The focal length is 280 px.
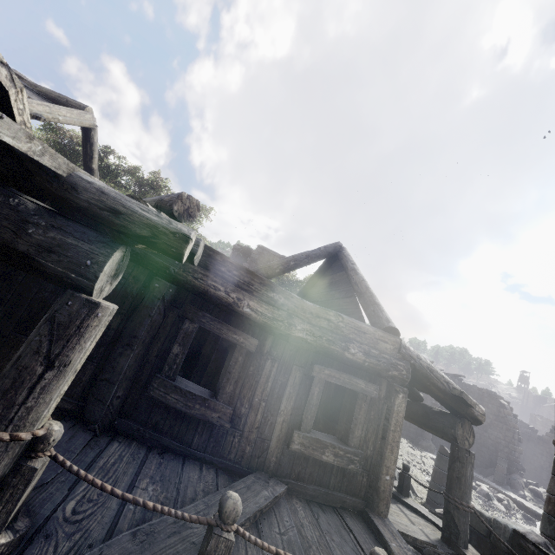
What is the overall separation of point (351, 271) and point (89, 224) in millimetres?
6359

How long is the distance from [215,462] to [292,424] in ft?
4.33

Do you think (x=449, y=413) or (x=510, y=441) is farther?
(x=510, y=441)

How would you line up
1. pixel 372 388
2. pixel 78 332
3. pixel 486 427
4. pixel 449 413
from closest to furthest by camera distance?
pixel 78 332
pixel 372 388
pixel 449 413
pixel 486 427

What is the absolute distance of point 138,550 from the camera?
7.46 ft

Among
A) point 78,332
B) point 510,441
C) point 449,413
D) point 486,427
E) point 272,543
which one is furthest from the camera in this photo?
point 486,427

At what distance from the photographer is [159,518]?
2688 mm

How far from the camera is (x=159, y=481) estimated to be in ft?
11.0

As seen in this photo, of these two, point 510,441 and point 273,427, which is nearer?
point 273,427

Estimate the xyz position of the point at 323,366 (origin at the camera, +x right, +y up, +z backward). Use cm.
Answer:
(82, -157, -490)

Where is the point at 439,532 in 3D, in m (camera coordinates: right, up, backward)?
(3.39, -5.33, -5.81)

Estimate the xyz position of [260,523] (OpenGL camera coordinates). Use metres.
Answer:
(-0.21, -3.01, -3.40)

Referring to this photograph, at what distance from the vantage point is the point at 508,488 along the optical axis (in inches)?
765

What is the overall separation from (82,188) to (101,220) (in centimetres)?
27

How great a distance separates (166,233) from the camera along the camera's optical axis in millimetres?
2312

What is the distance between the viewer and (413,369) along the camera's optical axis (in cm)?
551

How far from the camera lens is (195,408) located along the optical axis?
4.25 m

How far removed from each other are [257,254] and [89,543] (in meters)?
27.0

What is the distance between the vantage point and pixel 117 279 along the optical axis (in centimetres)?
273

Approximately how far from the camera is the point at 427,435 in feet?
74.6

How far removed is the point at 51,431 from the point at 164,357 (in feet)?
7.46

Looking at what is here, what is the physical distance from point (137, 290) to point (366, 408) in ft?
14.5

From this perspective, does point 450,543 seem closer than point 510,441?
Yes
